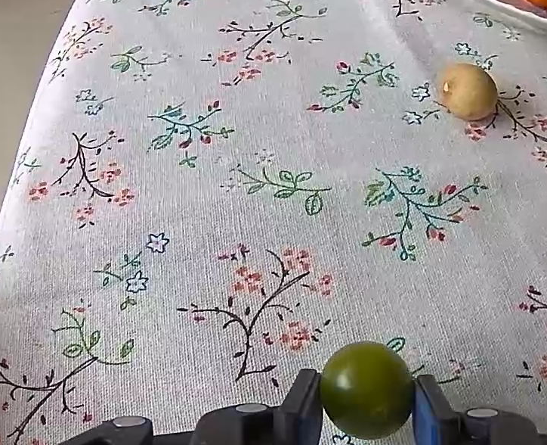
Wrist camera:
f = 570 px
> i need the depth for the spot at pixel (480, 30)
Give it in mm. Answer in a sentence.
The estimated depth of the spot at pixel (480, 30) from the camera is 282 mm.
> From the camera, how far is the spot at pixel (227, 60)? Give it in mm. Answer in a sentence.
The spot at pixel (227, 60) appears at a camera distance of 282 mm.
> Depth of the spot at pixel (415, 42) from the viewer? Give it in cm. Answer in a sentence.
Seen from the camera, the spot at pixel (415, 42) lies at a depth of 28 cm.
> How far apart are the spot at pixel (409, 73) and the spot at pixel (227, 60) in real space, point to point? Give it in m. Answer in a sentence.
The real-world distance between the spot at pixel (409, 73) and the spot at pixel (227, 60) is approximately 0.09 m.
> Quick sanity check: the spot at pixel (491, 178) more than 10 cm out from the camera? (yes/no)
Yes
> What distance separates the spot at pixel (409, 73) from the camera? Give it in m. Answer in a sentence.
The distance between the lens and the spot at pixel (409, 73) is 0.27 m.
